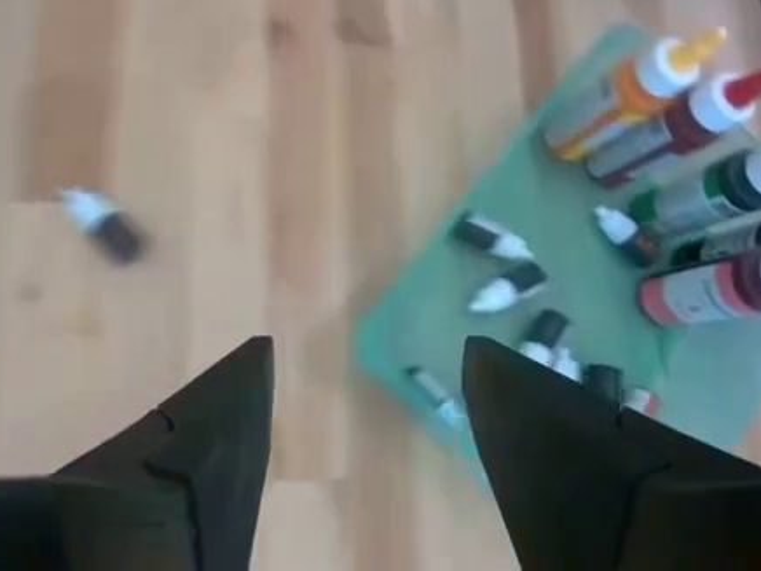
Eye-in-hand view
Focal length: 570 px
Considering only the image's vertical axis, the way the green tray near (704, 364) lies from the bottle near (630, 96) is down.
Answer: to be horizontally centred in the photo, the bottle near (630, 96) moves left.
